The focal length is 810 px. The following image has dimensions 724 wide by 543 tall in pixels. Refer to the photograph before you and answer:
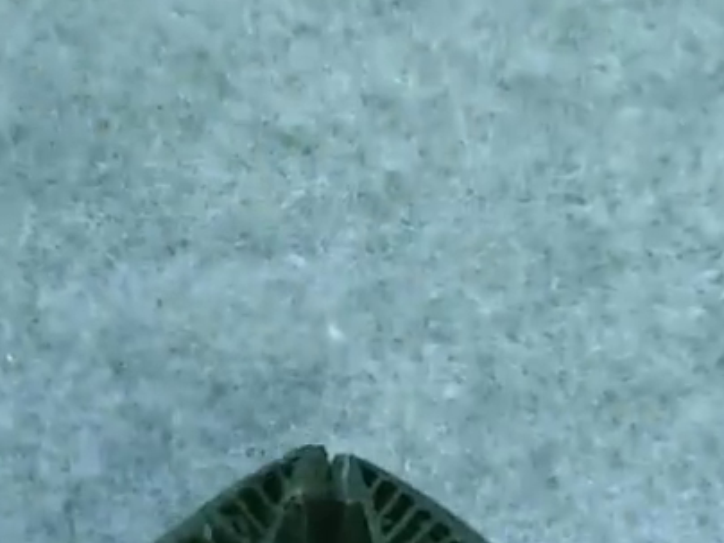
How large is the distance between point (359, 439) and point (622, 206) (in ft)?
0.215

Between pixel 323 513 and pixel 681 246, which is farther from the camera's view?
pixel 681 246

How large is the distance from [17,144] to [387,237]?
7.4cm

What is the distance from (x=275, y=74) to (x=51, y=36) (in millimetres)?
45

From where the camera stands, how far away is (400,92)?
15.9 centimetres

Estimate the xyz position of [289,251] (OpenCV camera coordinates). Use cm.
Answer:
(-1.4, -0.4, 15.3)

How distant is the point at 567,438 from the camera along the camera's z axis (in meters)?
0.142

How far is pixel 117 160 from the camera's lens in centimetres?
15.9

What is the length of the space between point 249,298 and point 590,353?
63 millimetres

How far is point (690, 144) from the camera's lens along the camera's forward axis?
15.4cm

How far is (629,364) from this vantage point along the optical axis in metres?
0.144

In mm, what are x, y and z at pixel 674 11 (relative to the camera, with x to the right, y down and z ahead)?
(61, -50, 160)

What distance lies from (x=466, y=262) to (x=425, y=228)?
0.010 metres

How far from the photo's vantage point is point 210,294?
5.96 inches

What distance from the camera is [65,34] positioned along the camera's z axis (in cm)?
16.6

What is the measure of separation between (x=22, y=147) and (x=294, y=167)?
53 millimetres

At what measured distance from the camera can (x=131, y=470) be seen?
0.144 m

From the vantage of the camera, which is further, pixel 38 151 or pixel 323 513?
pixel 38 151

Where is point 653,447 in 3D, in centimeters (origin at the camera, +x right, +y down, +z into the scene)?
(5.2, 3.1, 14.1)

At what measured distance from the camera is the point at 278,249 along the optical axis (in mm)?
153

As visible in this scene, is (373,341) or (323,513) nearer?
(323,513)
